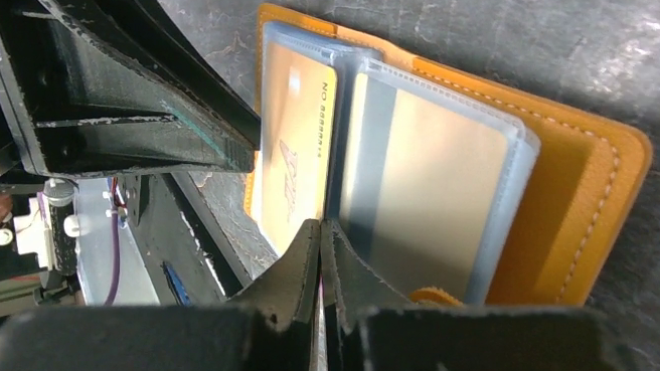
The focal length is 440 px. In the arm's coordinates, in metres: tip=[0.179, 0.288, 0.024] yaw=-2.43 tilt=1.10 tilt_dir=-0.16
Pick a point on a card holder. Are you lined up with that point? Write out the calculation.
Card holder: at (592, 165)
Spot straight below the gripper: (357, 220)
Error right in the image ≈ 0.080 m
Error up in the image ≈ 0.027 m
Image right, in the arm's axes = (cos(yaw), sin(yaw)) = (cos(-2.43), sin(-2.43)) = (-0.757, -0.653)
Image up, in the arm's axes = (-sin(yaw), cos(yaw)) = (0.653, -0.757)
Move = error right · image right + error up · image up = 0.080 · (-0.757, -0.653) + 0.027 · (0.653, -0.757) = (-0.043, -0.073) m
Target = tip + move = (0.179, 0.288) + (-0.043, -0.073) = (0.136, 0.215) m
Length of the move = √((-0.043)² + (-0.073)²) = 0.085 m
Lined up (within 0.02 m)? 0.085 ≥ 0.02, so no
